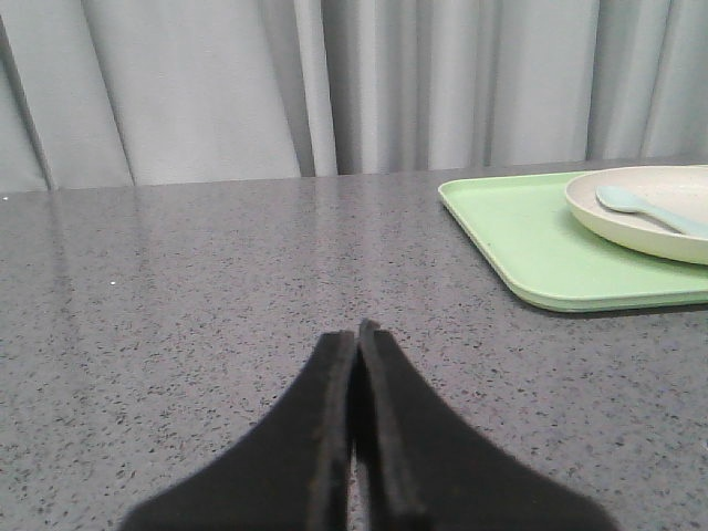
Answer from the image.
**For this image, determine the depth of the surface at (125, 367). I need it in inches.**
~11.3 in.

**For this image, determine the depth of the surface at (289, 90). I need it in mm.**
~615 mm.

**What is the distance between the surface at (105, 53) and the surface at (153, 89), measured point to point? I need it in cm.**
~5.7 cm.

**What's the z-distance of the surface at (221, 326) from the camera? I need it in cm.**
~32.3 cm.

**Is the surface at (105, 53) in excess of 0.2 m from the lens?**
Yes.

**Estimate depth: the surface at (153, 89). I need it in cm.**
~59.8 cm.

